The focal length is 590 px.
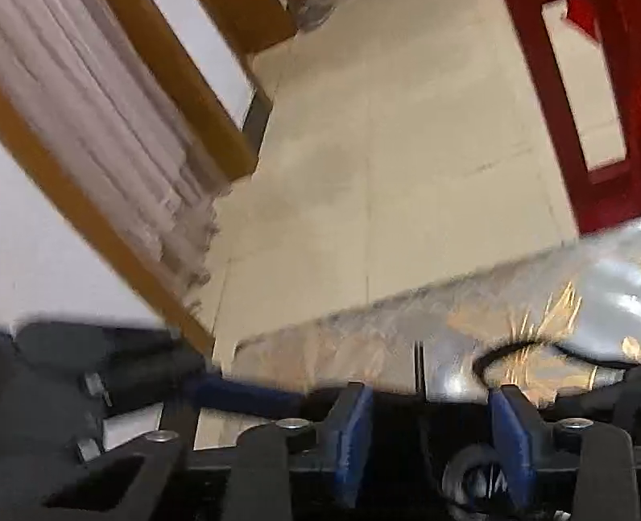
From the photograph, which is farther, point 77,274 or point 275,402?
point 77,274

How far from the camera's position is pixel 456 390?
0.30 metres

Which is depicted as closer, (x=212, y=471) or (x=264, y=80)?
(x=212, y=471)

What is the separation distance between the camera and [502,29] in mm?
2069

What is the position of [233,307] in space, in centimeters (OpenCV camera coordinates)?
(-24.8, 13.1, 169.4)

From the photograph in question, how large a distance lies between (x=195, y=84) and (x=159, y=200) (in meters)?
0.45

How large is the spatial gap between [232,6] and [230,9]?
15 millimetres

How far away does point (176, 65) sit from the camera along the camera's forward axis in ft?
5.99

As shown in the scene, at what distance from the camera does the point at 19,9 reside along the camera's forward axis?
1271 mm

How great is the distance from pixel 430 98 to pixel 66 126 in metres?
1.18

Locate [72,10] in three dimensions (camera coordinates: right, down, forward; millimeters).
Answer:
(-716, -672, 1468)

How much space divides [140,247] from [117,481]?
5.057ft

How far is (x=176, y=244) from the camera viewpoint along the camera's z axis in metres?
1.72

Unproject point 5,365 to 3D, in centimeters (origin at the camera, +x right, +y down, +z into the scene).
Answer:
(-11.4, 3.7, 19.1)

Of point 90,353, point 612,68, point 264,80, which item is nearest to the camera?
point 90,353

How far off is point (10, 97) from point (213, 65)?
1.04m

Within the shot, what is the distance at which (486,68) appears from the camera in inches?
75.22

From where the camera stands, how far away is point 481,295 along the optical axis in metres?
0.33

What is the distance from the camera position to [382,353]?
343 millimetres

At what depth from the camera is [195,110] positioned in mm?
1942

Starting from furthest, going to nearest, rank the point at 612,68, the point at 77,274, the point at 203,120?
the point at 203,120 → the point at 77,274 → the point at 612,68

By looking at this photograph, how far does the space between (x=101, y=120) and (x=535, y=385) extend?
1.49 meters
